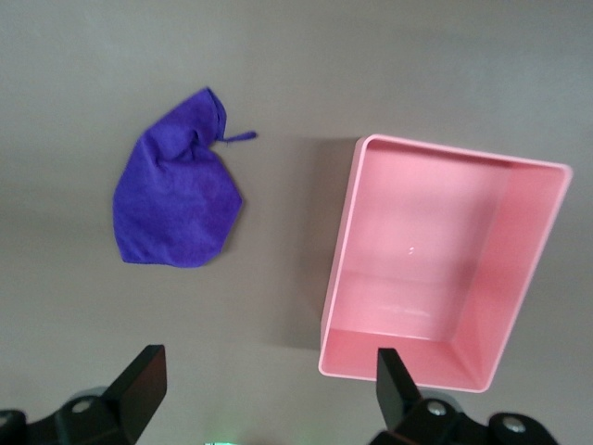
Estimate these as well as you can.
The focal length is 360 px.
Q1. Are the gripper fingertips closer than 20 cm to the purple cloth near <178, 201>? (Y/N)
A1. N

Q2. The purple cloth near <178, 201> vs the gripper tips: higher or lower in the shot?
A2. The purple cloth near <178, 201> is higher in the shot.

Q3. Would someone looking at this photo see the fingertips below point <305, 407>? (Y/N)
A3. N.

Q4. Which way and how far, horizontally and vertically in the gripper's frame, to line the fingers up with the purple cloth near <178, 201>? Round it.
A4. In gripper coordinates, pointing the fingers straight at the purple cloth near <178, 201> calls for a shift of 15 cm left and 5 cm up.

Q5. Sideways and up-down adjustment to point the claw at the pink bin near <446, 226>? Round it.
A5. 23 cm right and 1 cm up, then it's aligned.

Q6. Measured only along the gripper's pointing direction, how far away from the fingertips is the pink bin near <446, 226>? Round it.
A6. Close to 36 cm.

